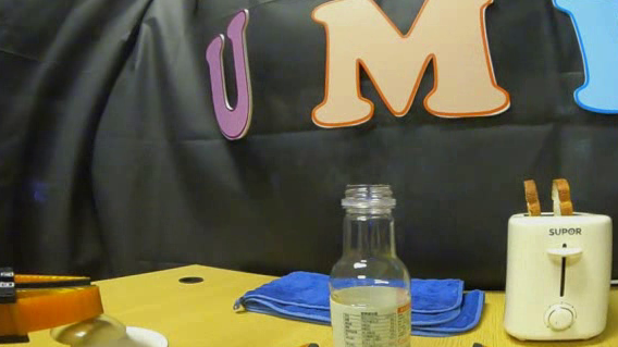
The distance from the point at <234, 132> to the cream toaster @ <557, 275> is seventy-seven centimetres.
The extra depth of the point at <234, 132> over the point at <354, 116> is twenty centimetres.
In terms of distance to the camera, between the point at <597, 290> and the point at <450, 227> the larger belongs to the point at <450, 227>.
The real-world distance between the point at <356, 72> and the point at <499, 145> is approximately thirty-two centimetres.
